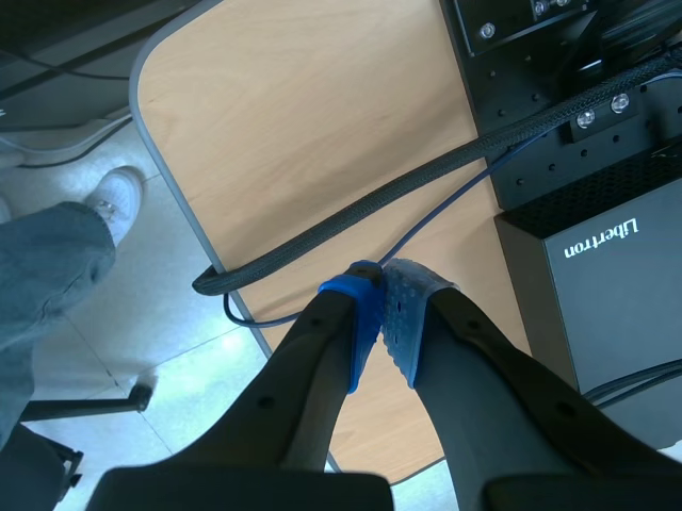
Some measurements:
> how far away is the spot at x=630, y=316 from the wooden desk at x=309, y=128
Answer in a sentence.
It's about 11.8 inches.
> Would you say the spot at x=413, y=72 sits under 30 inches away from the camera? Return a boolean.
True
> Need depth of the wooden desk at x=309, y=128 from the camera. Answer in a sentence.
I'd estimate 12.9 inches.
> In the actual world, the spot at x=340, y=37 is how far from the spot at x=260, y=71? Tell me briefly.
Approximately 2.5 inches.
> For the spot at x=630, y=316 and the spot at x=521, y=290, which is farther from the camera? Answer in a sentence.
The more distant is the spot at x=521, y=290.
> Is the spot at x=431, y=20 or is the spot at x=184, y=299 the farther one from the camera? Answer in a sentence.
The spot at x=184, y=299 is further away.
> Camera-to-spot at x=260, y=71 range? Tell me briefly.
12.1 inches, roughly.
